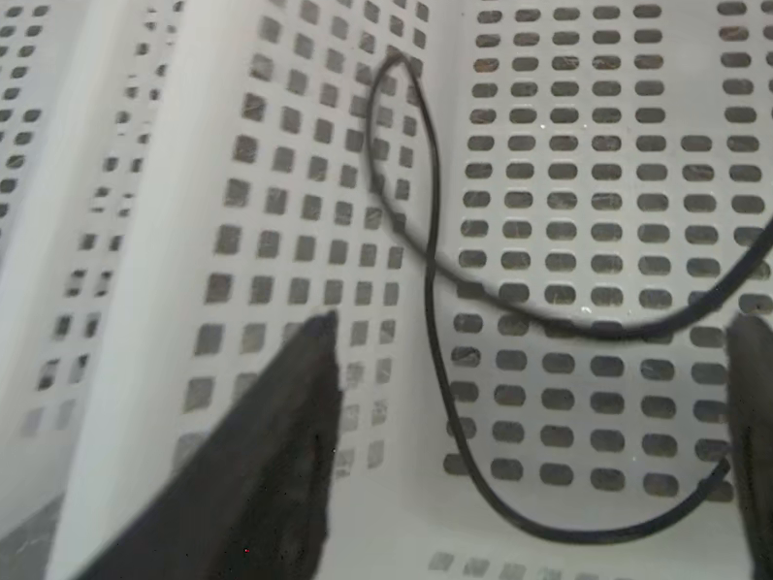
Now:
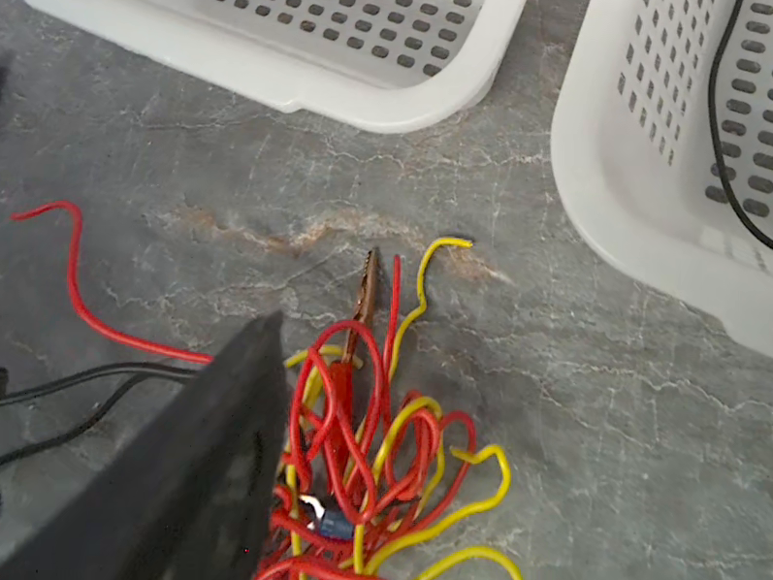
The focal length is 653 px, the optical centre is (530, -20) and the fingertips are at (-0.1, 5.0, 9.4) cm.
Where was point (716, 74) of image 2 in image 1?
[432, 287]
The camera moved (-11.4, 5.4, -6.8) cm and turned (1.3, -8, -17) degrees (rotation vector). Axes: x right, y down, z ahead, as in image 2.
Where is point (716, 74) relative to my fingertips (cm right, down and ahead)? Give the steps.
Match in image 1: (432, 287)
Lens distortion: small
With the camera's turn undone = (432, 287) rotated by (-1.3, 8, 17) degrees = (436, 270)
Disparity in x = 436 - 716 = -280 px
Pixels from centre = 436 - 530 = -94 px
Depth = (focal length × move right - pixels from centre × move ahead) / disparity = (653 × (-11.4) - (-94) × (-6.8)) / (-280) = (-7444.2 - 639.2) / (-280) = -8083.4 / (-280) = 28.9 cm
Right of the camera ≈ 8.2 cm
Down from the camera ≈ 3.9 cm
From the fingertips = (right, down, depth) - fingertips = (8.2, 3.9, 28.9) - (-0.1, 5.0, 9.4) = (8.3, -1.1, 19.5) cm
Between the fingers? no
